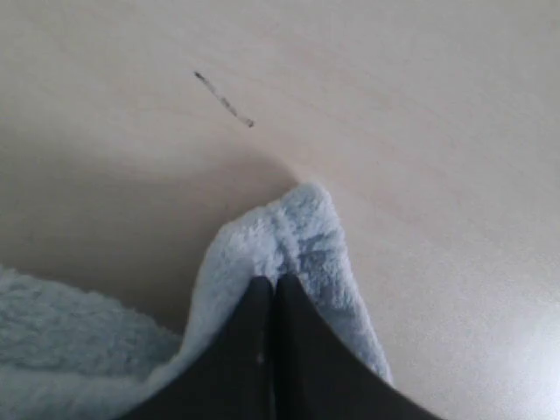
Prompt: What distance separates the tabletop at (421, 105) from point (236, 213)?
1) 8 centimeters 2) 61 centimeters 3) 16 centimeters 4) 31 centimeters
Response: 1

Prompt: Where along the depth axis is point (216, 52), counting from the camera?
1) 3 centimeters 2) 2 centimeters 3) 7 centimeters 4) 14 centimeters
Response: 4

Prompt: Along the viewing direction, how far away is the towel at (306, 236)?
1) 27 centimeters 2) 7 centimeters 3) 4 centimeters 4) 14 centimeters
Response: 4

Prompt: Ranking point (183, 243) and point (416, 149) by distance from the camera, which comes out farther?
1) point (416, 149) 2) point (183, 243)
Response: 1

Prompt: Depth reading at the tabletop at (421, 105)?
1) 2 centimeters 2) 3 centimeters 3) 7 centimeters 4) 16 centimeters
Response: 4

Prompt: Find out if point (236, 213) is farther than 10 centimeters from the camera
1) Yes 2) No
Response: 1

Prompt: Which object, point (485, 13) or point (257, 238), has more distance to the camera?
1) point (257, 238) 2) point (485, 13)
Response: 2

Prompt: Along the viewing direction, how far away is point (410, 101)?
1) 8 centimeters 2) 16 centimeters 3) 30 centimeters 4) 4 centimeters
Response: 2

